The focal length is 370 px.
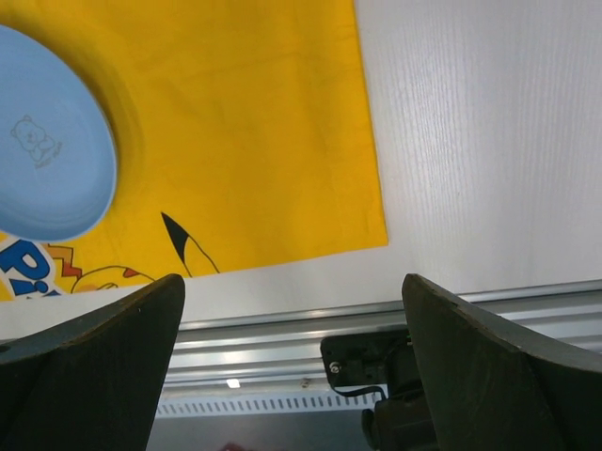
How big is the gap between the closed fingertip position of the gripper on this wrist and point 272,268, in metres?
0.245

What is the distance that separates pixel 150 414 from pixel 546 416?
107 millimetres

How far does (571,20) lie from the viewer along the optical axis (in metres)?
0.270

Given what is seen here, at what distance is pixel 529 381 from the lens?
0.226 ft

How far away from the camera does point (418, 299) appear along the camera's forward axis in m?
0.131

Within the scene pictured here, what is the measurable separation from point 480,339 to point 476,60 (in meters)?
0.273

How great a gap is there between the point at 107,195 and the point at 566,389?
37.5cm

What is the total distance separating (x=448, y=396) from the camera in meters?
0.105

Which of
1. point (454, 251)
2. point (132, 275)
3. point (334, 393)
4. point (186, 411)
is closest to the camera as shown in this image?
point (454, 251)

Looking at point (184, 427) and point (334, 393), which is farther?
point (184, 427)

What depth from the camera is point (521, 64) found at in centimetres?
28.5

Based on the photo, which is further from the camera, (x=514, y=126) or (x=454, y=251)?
(x=454, y=251)

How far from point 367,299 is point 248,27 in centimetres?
28.1

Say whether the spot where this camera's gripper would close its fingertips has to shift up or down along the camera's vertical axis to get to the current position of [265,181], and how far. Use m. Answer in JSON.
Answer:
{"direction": "up", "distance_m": 0.064}

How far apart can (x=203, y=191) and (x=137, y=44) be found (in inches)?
5.36

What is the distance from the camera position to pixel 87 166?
0.356 meters

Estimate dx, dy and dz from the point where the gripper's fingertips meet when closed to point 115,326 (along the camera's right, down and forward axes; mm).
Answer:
(-43, 5, -56)

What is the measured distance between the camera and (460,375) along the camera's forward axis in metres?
0.098

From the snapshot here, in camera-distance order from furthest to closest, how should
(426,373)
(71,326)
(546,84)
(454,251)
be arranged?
(454,251)
(546,84)
(426,373)
(71,326)

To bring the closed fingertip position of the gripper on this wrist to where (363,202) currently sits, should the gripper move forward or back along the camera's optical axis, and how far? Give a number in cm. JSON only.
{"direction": "forward", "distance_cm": 19.7}

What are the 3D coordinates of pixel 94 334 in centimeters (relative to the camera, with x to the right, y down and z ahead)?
(-4.8, 2.5, 8.5)

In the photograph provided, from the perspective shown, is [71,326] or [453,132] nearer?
[71,326]

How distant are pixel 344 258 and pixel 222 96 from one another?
0.633ft

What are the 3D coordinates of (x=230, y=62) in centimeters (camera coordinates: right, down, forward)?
(-5.8, -13.9, 30.6)

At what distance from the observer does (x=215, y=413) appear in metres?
0.497

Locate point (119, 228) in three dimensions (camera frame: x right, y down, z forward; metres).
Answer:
(-0.192, 0.000, 0.388)

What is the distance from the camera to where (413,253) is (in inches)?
14.38
